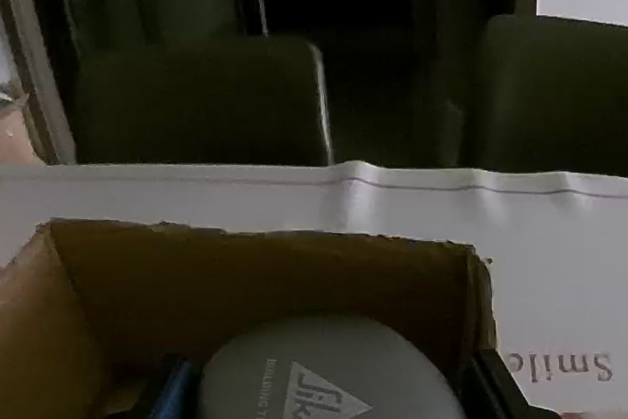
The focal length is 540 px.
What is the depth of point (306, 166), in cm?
62.8
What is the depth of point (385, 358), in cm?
10.4
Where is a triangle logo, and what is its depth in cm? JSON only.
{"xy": [316, 404], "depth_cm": 9.8}
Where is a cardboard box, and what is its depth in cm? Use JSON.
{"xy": [88, 308], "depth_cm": 30.1}
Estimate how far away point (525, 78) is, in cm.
66.7
